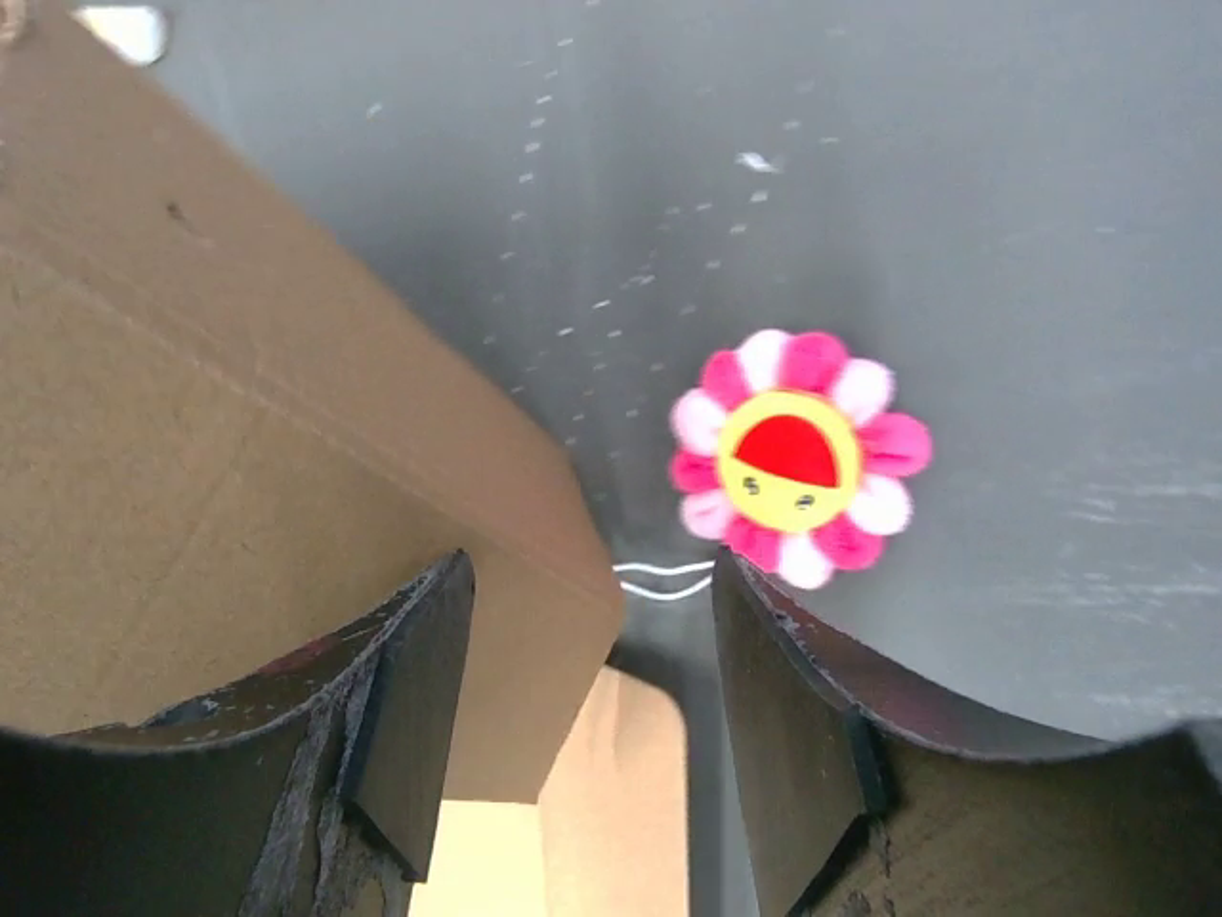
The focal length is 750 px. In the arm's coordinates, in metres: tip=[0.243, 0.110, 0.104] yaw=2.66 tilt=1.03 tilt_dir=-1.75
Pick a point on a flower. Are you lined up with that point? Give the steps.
Flower: pixel (791, 467)
Where the gripper would land if lowered straight down: (724, 553)
Error right in the picture ≈ 0.025 m
Error up in the picture ≈ 0.025 m
Picture right, in the arm's axes = (cos(yaw), sin(yaw)) = (cos(2.66), sin(2.66)) = (-0.886, 0.463)
Picture up, in the arm's axes = (-sin(yaw), cos(yaw)) = (-0.463, -0.886)
Move = error right × picture right + error up × picture up = 0.025 × (-0.886, 0.463) + 0.025 × (-0.463, -0.886) = (-0.034, -0.011) m
Target = tip + move = (0.243, 0.110) + (-0.034, -0.011) = (0.209, 0.099) m
Distance to move = √((-0.034)² + (-0.011)²) = 0.036 m
Lined up (within 0.02 m)? 0.036 ≥ 0.02, so no
